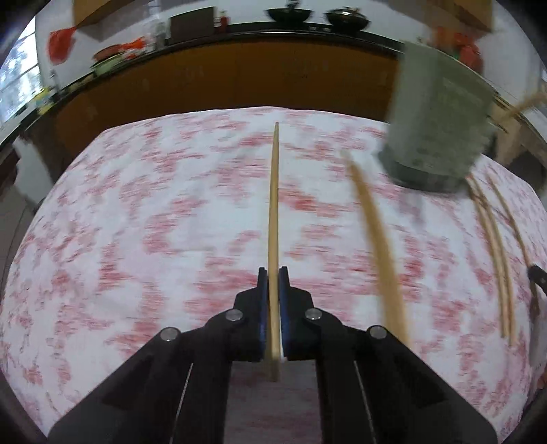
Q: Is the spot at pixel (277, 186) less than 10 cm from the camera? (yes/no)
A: No.
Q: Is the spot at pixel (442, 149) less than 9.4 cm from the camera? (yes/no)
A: No.
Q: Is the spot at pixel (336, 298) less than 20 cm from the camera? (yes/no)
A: Yes.
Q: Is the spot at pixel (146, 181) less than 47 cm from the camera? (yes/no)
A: Yes.
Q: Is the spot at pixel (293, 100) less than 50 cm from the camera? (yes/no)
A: No.
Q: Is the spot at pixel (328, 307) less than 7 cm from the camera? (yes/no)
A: No.
